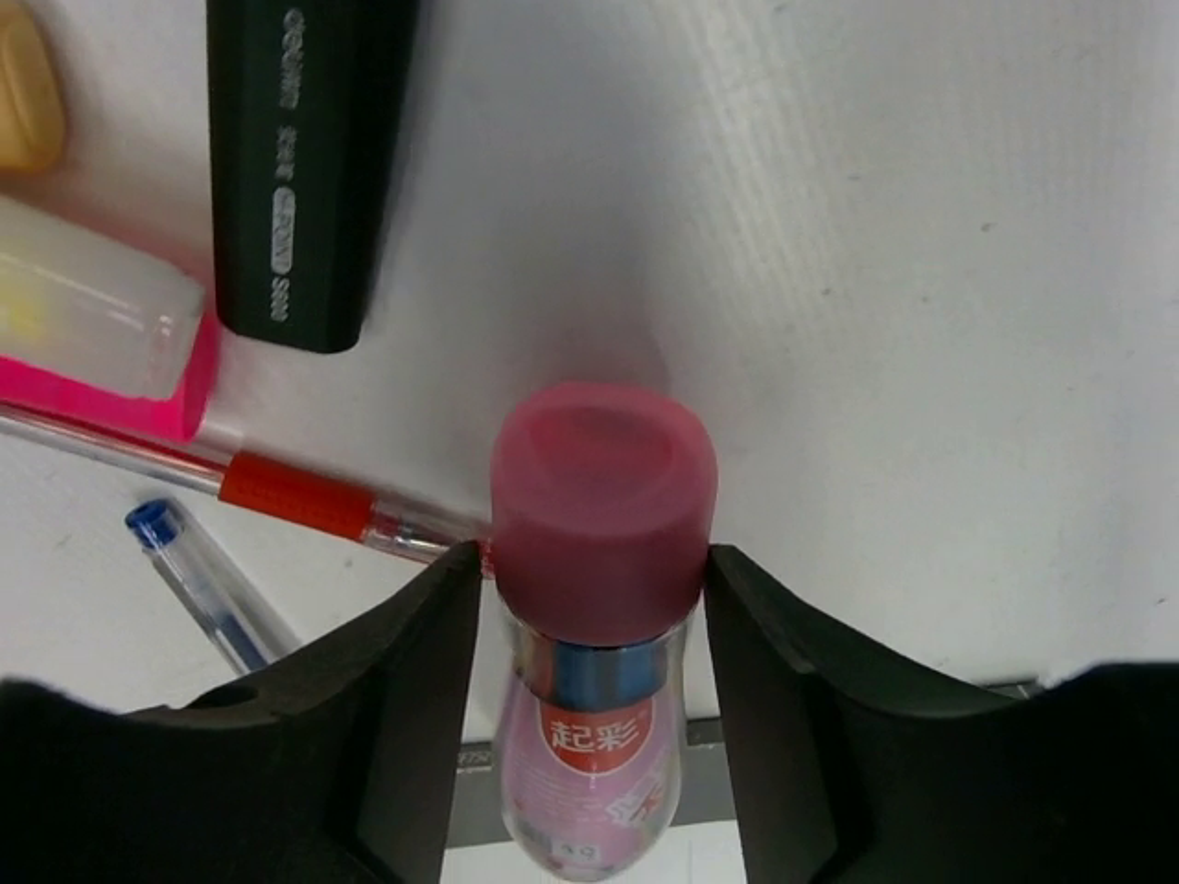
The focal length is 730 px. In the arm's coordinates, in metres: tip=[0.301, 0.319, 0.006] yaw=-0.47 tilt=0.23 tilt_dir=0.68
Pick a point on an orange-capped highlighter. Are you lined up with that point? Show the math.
Orange-capped highlighter: pixel (30, 100)
Spot straight below the gripper: (588, 560)
Error right in the image ≈ -0.076 m
Error up in the image ≈ 0.087 m
Image right, in the arm's axes = (cos(yaw), sin(yaw)) = (cos(-0.47), sin(-0.47)) = (0.892, -0.453)
Image up, in the arm's axes = (-sin(yaw), cos(yaw)) = (0.453, 0.892)
Move = error right × image right + error up × image up = -0.076 × (0.892, -0.453) + 0.087 × (0.453, 0.892) = (-0.028, 0.112) m
Goal = tip + move = (0.301, 0.319) + (-0.028, 0.112) = (0.273, 0.431) m
Distance to move = √((-0.028)² + 0.112²) = 0.115 m
Lined up (within 0.02 m)? 0.115 ≥ 0.02, so no
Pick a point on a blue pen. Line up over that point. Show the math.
Blue pen: pixel (210, 588)
Spot straight below the gripper: (588, 560)
Error right in the image ≈ -0.089 m
Error up in the image ≈ -0.021 m
Image right, in the arm's axes = (cos(yaw), sin(yaw)) = (cos(-0.47), sin(-0.47)) = (0.892, -0.453)
Image up, in the arm's axes = (-sin(yaw), cos(yaw)) = (0.453, 0.892)
Move = error right × image right + error up × image up = -0.089 × (0.892, -0.453) + (-0.021) × (0.453, 0.892) = (-0.089, 0.022) m
Goal = tip + move = (0.301, 0.319) + (-0.089, 0.022) = (0.212, 0.341) m
Distance to move = √((-0.089)² + 0.022²) = 0.092 m
Lined up before moving (within 0.02 m)? 0.092 ≥ 0.02, so no
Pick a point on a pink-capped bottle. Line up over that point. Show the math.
Pink-capped bottle: pixel (603, 468)
Spot straight below the gripper: (588, 560)
Error right in the image ≈ 0.002 m
Error up in the image ≈ 0.034 m
Image right, in the arm's axes = (cos(yaw), sin(yaw)) = (cos(-0.47), sin(-0.47)) = (0.892, -0.453)
Image up, in the arm's axes = (-sin(yaw), cos(yaw)) = (0.453, 0.892)
Move = error right × image right + error up × image up = 0.002 × (0.892, -0.453) + 0.034 × (0.453, 0.892) = (0.017, 0.029) m
Goal = tip + move = (0.301, 0.319) + (0.017, 0.029) = (0.318, 0.348) m
Distance to move = √(0.017² + 0.029²) = 0.034 m
Lined up before moving (within 0.02 m)? 0.034 ≥ 0.02, so no
